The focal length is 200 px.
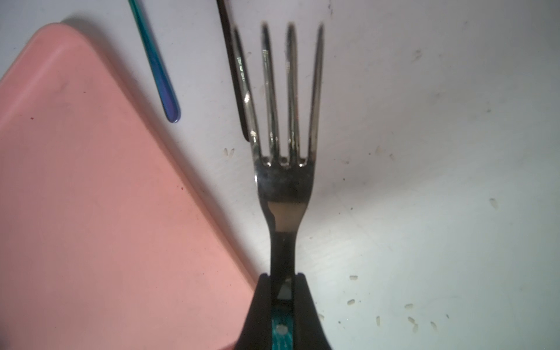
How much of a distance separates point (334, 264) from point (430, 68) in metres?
0.132

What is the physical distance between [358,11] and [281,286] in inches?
5.72

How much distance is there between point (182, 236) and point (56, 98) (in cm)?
14.5

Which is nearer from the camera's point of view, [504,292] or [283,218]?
[283,218]

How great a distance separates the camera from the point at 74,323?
19.4 cm

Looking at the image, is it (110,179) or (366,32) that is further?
(110,179)

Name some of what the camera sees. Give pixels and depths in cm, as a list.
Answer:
- steel fork (284, 182): 8.0 cm

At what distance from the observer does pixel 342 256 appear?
0.462 ft

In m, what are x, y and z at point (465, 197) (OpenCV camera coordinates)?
(0.115, 0.014, 0.122)

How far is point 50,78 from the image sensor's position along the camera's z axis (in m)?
0.157

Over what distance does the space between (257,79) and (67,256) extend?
0.230m

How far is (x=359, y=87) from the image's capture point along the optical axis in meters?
0.123

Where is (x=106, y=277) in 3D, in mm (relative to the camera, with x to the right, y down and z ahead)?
(-159, 89, 178)

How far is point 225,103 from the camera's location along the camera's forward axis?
13.8 centimetres

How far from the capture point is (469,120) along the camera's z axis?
116mm

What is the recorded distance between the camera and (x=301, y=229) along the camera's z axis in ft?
0.467

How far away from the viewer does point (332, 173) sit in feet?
0.437

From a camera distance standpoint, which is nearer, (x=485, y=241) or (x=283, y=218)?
(x=283, y=218)
